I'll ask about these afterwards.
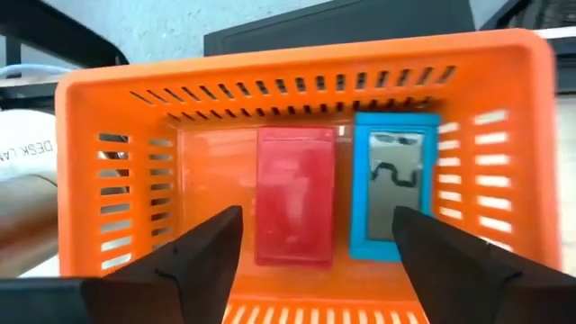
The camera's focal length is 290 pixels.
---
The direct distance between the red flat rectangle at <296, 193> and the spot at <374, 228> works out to 0.038 metres.
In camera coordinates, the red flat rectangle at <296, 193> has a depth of 0.118 metres.
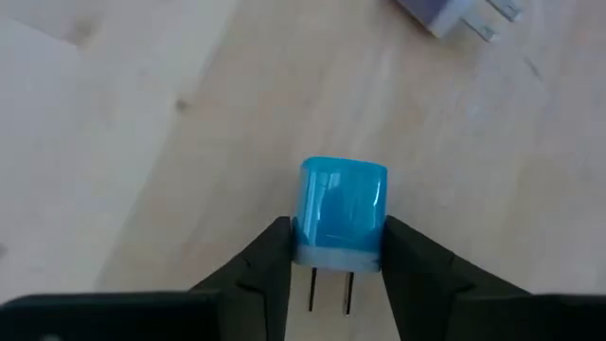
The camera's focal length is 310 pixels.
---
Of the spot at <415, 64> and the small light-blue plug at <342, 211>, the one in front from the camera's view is the small light-blue plug at <342, 211>.
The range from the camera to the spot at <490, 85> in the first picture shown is 0.093 metres.
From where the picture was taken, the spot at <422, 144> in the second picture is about 0.128 metres away.
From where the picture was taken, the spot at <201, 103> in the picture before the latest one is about 0.120 metres away.
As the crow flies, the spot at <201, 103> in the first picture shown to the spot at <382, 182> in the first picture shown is 0.083 metres.
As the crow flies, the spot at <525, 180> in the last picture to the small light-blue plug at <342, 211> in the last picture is 0.092 metres.
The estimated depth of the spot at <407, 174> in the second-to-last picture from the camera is 0.122 metres.
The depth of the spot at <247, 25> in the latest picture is 0.128 metres.
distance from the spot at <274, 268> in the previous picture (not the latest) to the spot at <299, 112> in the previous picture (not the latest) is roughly 0.077 metres
